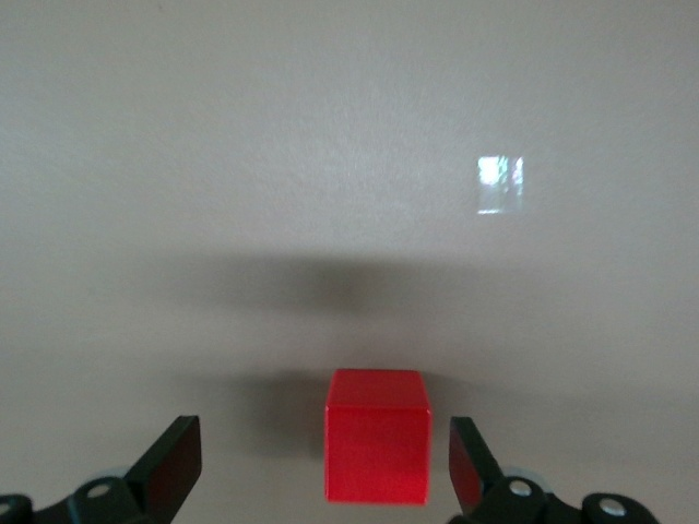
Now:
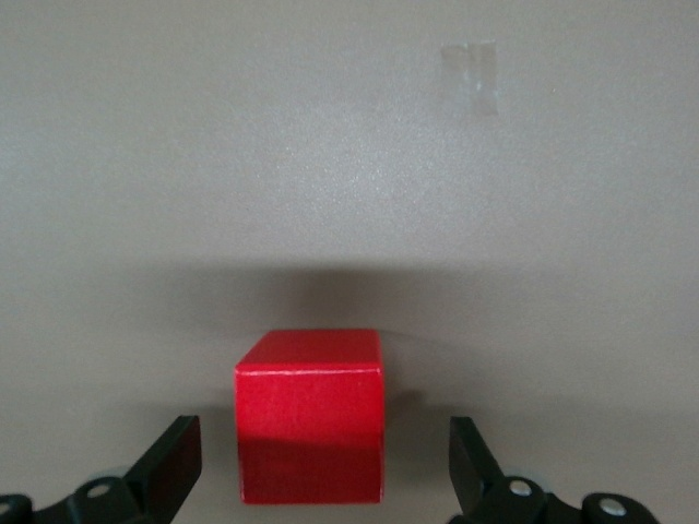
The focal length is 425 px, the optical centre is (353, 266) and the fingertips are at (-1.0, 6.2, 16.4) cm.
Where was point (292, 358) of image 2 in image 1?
[365, 396]
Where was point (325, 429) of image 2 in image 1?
[389, 451]
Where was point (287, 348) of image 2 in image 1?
[358, 389]
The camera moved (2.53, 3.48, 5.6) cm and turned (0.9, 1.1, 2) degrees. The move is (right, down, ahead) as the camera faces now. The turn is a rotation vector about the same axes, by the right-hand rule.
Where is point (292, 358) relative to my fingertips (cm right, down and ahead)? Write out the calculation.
Same point in image 1: (365, 396)
Lens distortion: small
Without the rotation = (365, 396) rotated by (-0.9, -1.1, -2) degrees = (362, 403)
Shift in x = 362 - 292 = 70 px
Pixels from centre = 362 - 353 = 9 px
Depth = (focal length · move right - pixels from centre · move ahead) / shift = (425 · 2.53 - 9 · 5.6) / 70 = (1075.25 - 50.4) / 70 = 1024.85 / 70 = 14.6 cm
Right of the camera = (x - centre x) · depth / focal length = (292 - 353) · 14.6 / 425 = -2.1 cm
Down from the camera = (y - centre y) · depth / focal length = (358 - 266) · 14.6 / 425 = 3.2 cm
From the fingertips = (right, down, depth) - fingertips = (-2.1, 3.2, 14.6) - (-1.0, 6.2, 16.4) = (-1.1, -3.0, -1.8) cm
Between the fingers? no
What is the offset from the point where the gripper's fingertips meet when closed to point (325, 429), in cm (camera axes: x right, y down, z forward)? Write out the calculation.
Same point in image 1: (389, 451)
Lens distortion: small
Without the rotation = (389, 451) rotated by (-0.9, -1.1, -2) degrees = (388, 457)
Shift in x = 388 - 325 = 63 px
Pixels from centre = 388 - 353 = 35 px
Depth = (focal length · move right - pixels from centre · move ahead) / shift = (425 · 2.53 - 35 · 5.6) / 63 = (1075.25 - 196) / 63 = 879.25 / 63 = 14.0 cm
Right of the camera = (x - centre x) · depth / focal length = (325 - 353) · 14.0 / 425 = -0.9 cm
Down from the camera = (y - centre y) · depth / focal length = (429 - 266) · 14.0 / 425 = 5.4 cm
From the fingertips = (right, down, depth) - fingertips = (-0.9, 5.4, 14.0) - (-1.0, 6.2, 16.4) = (0.1, -0.8, -2.4) cm
Between the fingers? maybe
